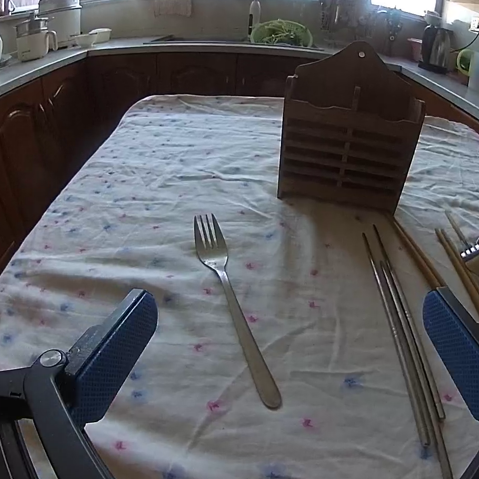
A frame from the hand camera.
Prompt: Looking at the wooden holder located at (347,147), how wide is it?
Response: 14.7 centimeters

Prompt: Which is nearer to us in this shot, the wooden holder located at (347,147) or the fork located at (231,302)?
Response: The fork

Prompt: I'd like to know the distance between the wooden holder located at (347,147) and the fork located at (231,302).
Response: 19.7 centimeters

